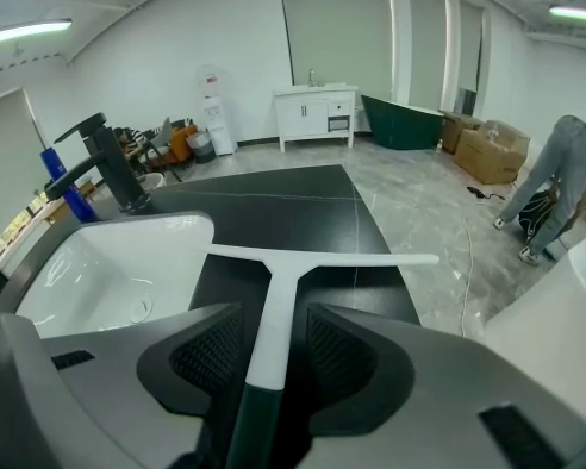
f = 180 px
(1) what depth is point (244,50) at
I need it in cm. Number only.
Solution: 160.6
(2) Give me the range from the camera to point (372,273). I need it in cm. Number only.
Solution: 15.7
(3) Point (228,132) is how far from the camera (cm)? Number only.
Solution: 218.1
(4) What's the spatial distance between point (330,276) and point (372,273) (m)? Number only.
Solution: 0.038
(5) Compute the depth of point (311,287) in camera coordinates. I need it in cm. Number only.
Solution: 15.5
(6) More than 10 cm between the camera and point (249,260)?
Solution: Yes
